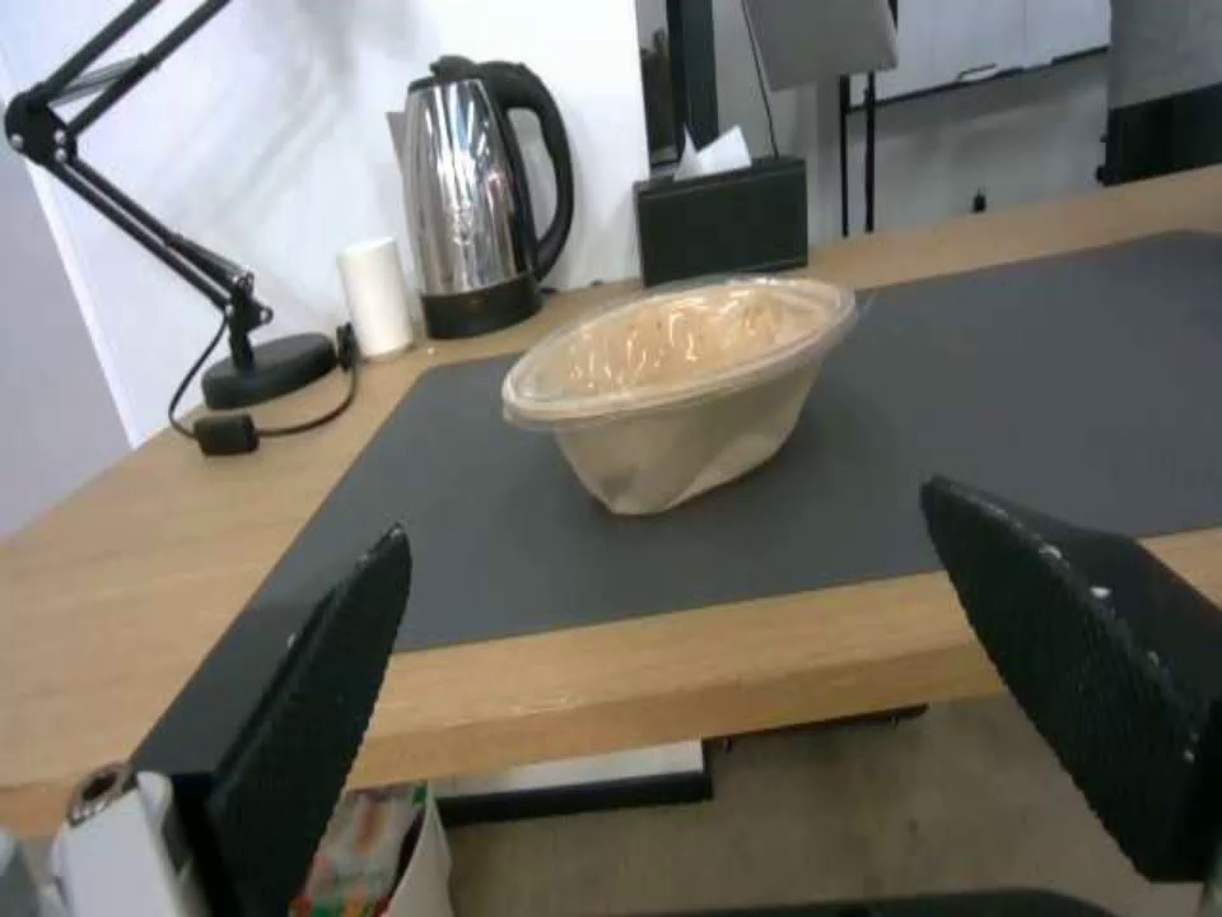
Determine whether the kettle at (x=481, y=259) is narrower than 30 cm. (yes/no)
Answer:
Yes.
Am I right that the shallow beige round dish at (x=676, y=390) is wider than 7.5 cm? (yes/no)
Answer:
Yes.
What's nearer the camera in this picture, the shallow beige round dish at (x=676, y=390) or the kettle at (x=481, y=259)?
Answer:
The shallow beige round dish.
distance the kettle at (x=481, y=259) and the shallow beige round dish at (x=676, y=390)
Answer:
~0.492 m.
